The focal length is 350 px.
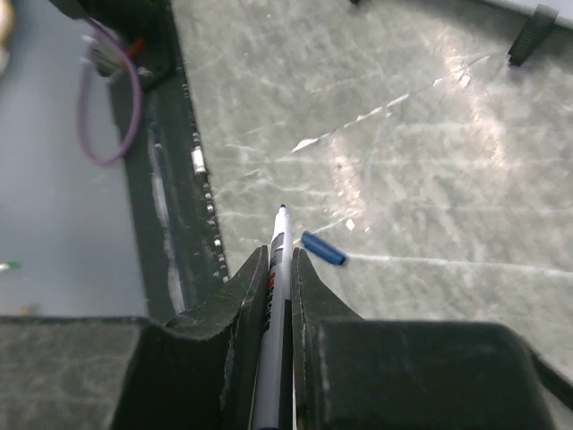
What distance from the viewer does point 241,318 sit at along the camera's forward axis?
0.081 meters

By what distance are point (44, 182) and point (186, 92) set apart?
292mm

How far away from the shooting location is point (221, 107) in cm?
37.8

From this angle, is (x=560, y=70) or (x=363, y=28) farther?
(x=363, y=28)

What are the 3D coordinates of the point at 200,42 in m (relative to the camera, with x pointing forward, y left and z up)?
(0.404, 0.108, 0.197)

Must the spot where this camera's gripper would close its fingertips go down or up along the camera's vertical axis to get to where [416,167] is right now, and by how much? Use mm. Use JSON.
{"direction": "up", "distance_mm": 55}

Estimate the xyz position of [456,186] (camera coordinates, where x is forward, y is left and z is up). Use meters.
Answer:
(0.263, -0.122, 0.020)

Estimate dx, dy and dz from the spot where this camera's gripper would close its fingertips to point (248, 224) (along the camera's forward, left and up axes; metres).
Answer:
(0.198, 0.039, 0.007)

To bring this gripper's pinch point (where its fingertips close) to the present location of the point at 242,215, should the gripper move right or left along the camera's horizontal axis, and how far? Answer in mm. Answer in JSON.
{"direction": "left", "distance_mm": 46}

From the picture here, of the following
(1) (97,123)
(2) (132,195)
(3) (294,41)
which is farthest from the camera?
(1) (97,123)

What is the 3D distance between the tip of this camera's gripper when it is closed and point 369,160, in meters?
0.175

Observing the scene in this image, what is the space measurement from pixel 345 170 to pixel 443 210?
0.087m

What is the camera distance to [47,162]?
523 millimetres

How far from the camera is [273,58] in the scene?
1.159ft

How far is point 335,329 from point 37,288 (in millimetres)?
610

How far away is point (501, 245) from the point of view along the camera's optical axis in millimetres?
246

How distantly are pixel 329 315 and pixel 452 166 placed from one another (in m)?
0.224

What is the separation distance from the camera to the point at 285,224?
17.1 cm

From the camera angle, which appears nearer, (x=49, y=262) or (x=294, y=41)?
(x=294, y=41)

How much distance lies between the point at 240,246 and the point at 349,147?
14.2 cm

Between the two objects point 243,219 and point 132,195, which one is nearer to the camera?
point 243,219

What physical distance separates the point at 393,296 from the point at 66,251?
439 millimetres

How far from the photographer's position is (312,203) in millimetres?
317

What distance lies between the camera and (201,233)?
1.216 ft

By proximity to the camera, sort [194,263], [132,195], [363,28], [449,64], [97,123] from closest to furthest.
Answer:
[449,64]
[363,28]
[194,263]
[132,195]
[97,123]

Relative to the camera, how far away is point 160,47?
42.4 cm

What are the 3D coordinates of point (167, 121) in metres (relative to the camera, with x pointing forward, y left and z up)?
(0.411, 0.147, 0.107)
